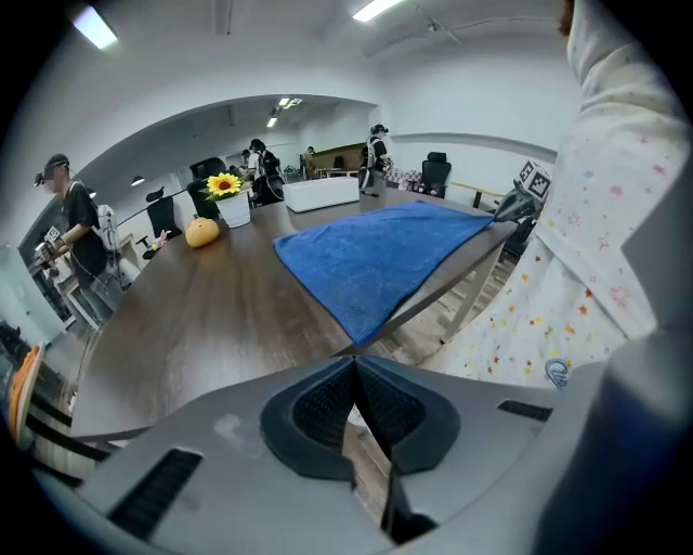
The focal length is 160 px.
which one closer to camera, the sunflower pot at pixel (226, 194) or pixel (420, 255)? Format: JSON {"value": "pixel (420, 255)"}
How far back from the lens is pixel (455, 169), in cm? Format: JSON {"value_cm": 207.0}
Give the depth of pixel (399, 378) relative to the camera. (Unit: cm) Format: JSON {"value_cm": 7.4}
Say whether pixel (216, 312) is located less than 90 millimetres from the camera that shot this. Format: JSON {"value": false}
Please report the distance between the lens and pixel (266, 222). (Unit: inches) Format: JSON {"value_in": 18.3}
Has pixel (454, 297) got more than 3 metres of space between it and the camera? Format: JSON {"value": false}
